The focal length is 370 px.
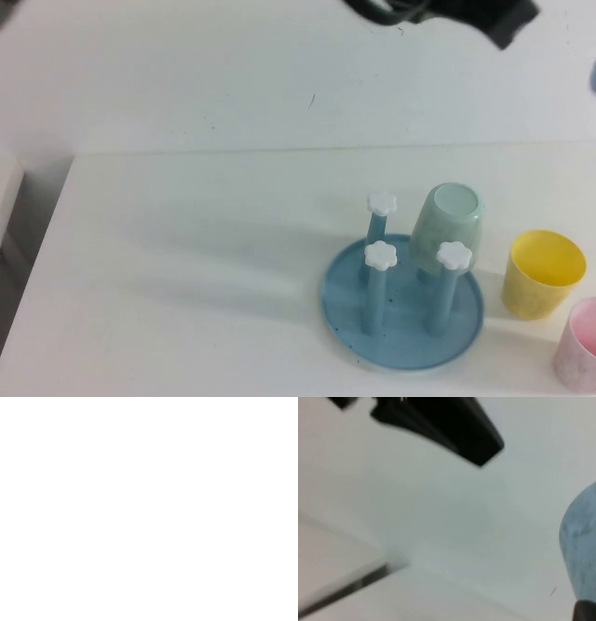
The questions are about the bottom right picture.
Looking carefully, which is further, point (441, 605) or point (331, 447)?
point (331, 447)

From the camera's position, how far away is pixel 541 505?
62.2 centimetres

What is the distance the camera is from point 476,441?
221 millimetres

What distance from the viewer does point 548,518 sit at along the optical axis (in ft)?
2.036

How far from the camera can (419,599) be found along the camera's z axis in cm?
70.6

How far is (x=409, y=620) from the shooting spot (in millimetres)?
645

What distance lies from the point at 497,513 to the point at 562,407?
0.212 meters

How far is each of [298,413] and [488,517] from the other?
611 millimetres

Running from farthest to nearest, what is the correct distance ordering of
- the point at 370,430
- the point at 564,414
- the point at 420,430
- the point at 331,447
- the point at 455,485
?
the point at 331,447 → the point at 370,430 → the point at 455,485 → the point at 564,414 → the point at 420,430

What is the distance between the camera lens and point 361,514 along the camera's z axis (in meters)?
0.935

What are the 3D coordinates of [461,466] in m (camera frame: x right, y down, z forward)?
(0.028, -0.080, 0.701)

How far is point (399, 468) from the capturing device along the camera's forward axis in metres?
0.805

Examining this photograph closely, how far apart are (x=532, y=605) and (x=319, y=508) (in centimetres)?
66.9

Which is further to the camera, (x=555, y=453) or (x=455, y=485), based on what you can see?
(x=455, y=485)

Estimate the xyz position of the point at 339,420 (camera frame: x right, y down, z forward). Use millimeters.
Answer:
(-255, -209, 894)

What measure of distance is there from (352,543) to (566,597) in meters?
0.565

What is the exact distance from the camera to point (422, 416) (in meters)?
0.217

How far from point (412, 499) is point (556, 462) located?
13.15 inches

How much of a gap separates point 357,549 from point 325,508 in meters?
0.184

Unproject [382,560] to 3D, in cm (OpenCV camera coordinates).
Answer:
(-16.1, 12.8, 91.4)

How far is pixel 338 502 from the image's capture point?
98.4 centimetres

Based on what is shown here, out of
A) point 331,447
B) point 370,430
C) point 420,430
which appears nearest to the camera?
point 420,430

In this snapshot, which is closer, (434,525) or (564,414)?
(564,414)
